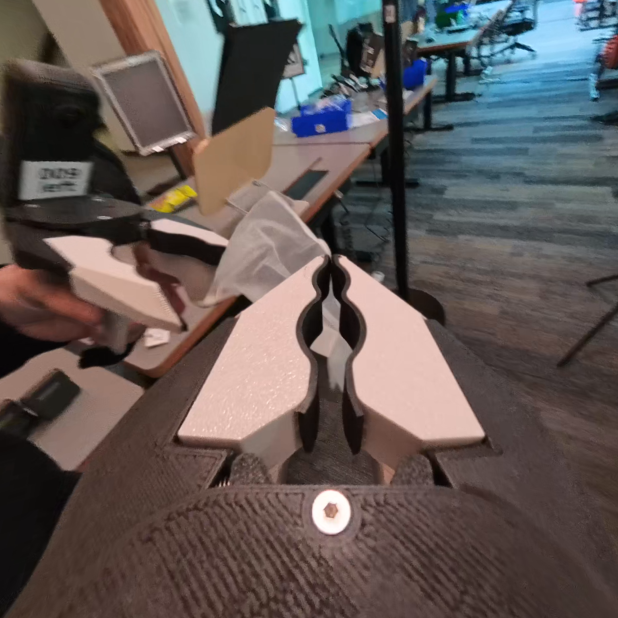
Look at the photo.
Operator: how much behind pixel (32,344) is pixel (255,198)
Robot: ~917 millimeters
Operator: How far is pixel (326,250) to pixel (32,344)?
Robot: ~251 millimeters
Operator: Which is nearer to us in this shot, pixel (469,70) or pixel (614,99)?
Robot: Pixel (614,99)
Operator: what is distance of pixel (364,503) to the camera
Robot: ~52 millimeters
